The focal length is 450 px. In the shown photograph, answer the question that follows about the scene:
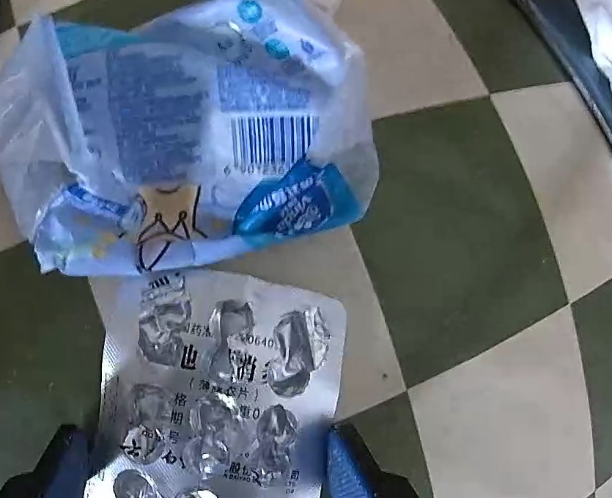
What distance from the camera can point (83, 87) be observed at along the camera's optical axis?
0.09 meters

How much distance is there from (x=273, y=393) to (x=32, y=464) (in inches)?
2.90

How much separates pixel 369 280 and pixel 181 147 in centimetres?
6.4

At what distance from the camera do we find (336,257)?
0.13 m

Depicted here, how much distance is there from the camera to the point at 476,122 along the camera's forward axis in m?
0.15

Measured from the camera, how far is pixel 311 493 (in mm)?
109

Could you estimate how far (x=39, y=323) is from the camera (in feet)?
0.35

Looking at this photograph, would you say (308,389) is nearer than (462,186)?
Yes

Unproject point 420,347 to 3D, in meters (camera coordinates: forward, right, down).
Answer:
(0.131, 0.035, 0.028)

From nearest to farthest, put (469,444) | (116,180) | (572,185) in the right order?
1. (116,180)
2. (469,444)
3. (572,185)

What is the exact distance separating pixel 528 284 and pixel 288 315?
87 mm

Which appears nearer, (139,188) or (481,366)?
(139,188)

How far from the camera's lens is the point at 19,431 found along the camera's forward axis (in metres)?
0.10

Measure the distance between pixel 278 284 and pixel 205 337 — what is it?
0.083ft

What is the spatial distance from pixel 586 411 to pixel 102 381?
0.17 metres

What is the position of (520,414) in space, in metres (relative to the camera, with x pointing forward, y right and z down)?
(0.136, 0.077, 0.052)

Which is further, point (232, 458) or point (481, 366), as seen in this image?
point (481, 366)

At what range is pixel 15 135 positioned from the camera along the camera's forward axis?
0.313 ft

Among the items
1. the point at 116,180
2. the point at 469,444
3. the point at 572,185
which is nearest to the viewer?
the point at 116,180

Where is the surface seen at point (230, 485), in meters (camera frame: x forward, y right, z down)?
(0.103, -0.017, 0.060)

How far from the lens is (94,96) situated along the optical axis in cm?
9.4

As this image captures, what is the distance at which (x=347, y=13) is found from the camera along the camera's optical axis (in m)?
0.15

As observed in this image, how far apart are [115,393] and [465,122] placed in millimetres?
140
